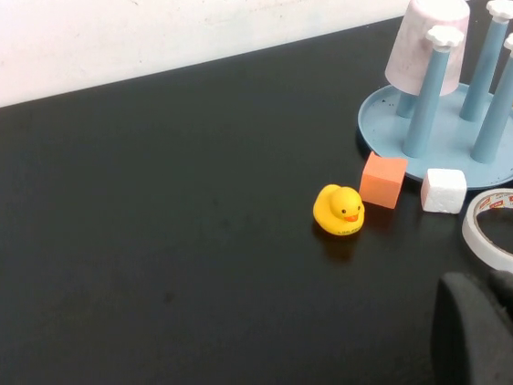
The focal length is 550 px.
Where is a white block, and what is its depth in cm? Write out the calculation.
Pixel: (444, 184)
Edge pixels: (442, 211), (445, 168)
Apparent size = sqrt((445 - 442)**2 + (211 - 168)**2) = 43 px
Physical size ~ 4.0 cm
Depth = focal length * physical size / apparent size = 550 * 4.0 / 43 = 51.2 cm
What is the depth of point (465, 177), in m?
0.522
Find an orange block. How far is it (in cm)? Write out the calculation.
Pixel: (383, 174)
Edge pixels: (376, 203), (387, 158)
Apparent size = sqrt((387 - 376)**2 + (203 - 158)**2) = 46 px
Physical size ~ 4.4 cm
Depth = focal length * physical size / apparent size = 550 * 4.4 / 46 = 52.6 cm
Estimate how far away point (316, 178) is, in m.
0.554
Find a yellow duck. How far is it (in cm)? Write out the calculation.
Pixel: (339, 211)
Edge pixels: (314, 205), (364, 215)
Apparent size = sqrt((364 - 314)**2 + (215 - 205)**2) = 51 px
Physical size ~ 4.5 cm
Depth = focal length * physical size / apparent size = 550 * 4.5 / 51 = 48.5 cm
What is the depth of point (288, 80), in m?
0.691
